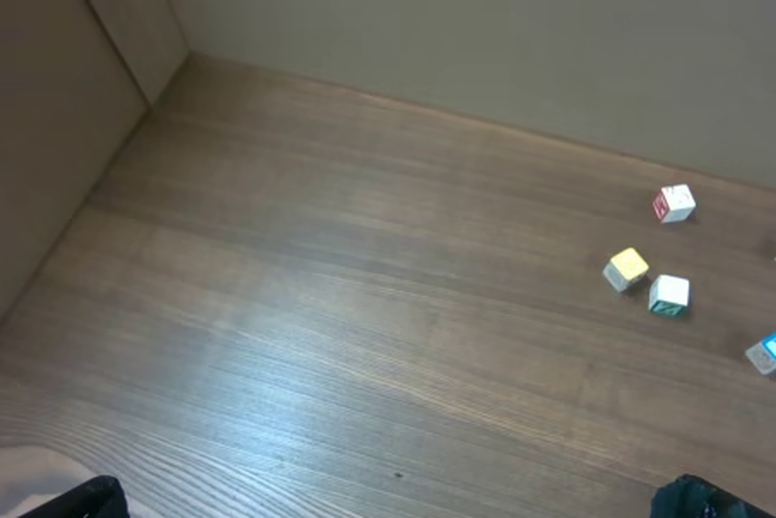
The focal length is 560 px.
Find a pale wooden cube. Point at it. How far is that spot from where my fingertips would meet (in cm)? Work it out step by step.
Where the fingertips would meet: at (394, 504), depth ≈ 9.5 cm
Pale wooden cube: at (667, 305), depth ≈ 57.8 cm
Ahead = object depth − fingertip depth = 57.8 − 9.5 = 48.3 cm
Right of the fingertips ≈ 28.0 cm
Down from the fingertips ≈ -3.7 cm
Distance = √(ahead² + right² + down²) = √(48.3² + 28.0² + (-3.7)²) = 56.0 cm
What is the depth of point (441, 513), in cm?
52.3
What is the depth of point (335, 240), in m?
0.657
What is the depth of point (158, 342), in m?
0.611
